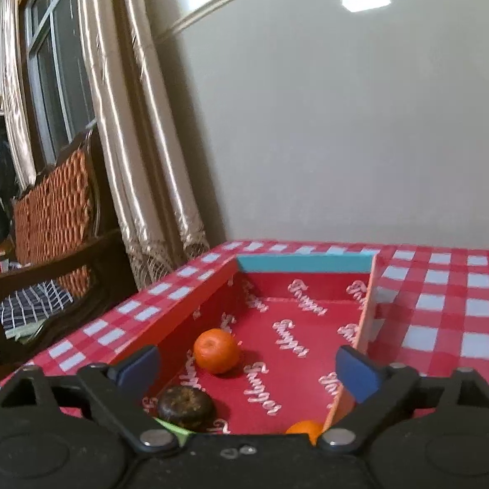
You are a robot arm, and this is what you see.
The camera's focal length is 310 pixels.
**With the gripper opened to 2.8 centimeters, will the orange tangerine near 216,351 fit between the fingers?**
no

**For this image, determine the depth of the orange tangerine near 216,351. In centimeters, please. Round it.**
It's about 25 centimeters away.

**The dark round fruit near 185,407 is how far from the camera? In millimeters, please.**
196 millimeters, roughly.

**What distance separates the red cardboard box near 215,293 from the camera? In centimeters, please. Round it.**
It's 33 centimeters away.

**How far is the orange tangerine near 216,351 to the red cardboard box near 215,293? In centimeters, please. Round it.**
Straight line: 9 centimeters.

